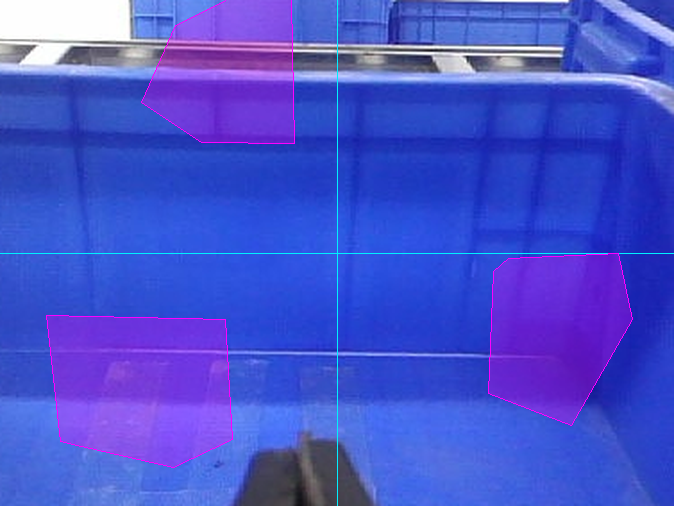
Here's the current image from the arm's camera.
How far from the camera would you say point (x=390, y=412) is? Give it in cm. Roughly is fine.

44cm.

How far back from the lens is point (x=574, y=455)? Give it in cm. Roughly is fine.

41cm.

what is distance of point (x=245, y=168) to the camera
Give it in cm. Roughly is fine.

43cm.

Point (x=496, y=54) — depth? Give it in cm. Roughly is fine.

100cm.

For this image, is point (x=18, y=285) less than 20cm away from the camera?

No.

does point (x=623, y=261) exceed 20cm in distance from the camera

Yes.

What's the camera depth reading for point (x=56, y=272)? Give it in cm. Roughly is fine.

45cm.

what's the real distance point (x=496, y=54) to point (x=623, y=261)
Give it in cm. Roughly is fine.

61cm.

